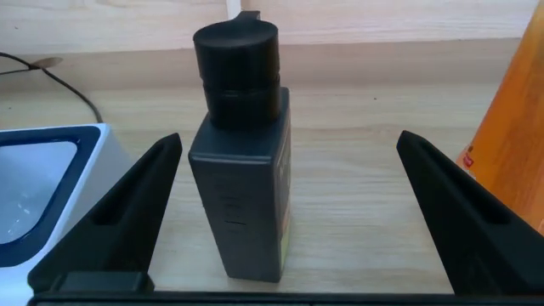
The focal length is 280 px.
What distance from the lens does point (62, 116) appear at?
0.337m

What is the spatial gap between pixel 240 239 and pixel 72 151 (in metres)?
0.123

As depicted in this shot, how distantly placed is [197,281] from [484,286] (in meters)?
0.152

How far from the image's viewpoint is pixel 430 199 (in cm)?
9.7

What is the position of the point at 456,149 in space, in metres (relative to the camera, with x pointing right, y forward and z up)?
(0.169, 0.246, 0.005)

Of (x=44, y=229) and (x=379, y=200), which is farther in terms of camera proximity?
(x=379, y=200)

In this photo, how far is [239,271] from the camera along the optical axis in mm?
165

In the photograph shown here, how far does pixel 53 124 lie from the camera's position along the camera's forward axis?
1.072 feet

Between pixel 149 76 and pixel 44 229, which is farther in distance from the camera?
pixel 149 76

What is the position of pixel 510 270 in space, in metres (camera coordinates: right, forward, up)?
(0.056, 0.063, -0.027)

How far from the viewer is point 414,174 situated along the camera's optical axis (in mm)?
109

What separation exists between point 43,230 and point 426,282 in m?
0.212

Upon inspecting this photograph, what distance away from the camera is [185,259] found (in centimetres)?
18.5

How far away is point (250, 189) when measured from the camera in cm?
11.2

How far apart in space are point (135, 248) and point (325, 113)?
250 millimetres

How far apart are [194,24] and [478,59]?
405mm

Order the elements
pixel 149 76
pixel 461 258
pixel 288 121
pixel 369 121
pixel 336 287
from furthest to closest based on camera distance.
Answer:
pixel 149 76, pixel 369 121, pixel 336 287, pixel 288 121, pixel 461 258

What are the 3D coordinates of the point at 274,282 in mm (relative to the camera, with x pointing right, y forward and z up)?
(3, 169, -79)

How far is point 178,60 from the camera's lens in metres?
0.413

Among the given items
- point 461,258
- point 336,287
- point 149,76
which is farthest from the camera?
point 149,76

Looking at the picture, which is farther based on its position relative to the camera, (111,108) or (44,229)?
(111,108)

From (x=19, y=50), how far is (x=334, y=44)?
0.538 metres

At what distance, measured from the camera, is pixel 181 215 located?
21.0 centimetres
